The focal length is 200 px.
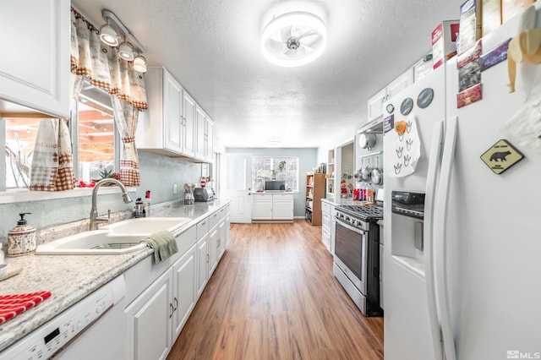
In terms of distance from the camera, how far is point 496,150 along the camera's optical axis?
596mm

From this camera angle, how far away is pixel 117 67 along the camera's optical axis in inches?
62.6

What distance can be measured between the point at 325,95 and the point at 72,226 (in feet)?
8.94

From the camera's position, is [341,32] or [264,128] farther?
[264,128]

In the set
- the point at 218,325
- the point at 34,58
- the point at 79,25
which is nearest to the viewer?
the point at 34,58

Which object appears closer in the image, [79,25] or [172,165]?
[79,25]

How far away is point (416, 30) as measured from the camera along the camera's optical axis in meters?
1.43

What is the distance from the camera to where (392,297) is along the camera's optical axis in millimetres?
1092

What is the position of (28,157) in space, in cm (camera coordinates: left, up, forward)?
(141, 13, 117)

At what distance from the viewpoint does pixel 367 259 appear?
6.12 ft

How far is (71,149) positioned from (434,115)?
2.07m

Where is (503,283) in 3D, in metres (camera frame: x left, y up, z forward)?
(-0.67, -0.30, 0.58)

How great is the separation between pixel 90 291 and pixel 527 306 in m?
1.30

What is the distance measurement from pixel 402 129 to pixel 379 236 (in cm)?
121

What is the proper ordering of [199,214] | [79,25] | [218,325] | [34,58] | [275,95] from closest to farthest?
[34,58] < [79,25] < [218,325] < [199,214] < [275,95]

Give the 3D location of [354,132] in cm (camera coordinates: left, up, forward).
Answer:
(-164, 93, 392)

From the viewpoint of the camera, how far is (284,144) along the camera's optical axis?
6027mm

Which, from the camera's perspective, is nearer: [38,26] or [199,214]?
[38,26]

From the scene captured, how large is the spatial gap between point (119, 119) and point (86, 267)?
1366mm

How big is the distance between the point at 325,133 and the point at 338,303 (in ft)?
11.7

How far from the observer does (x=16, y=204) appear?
1.04m

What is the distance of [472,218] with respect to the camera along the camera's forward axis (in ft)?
2.18

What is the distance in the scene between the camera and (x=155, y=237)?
1169mm
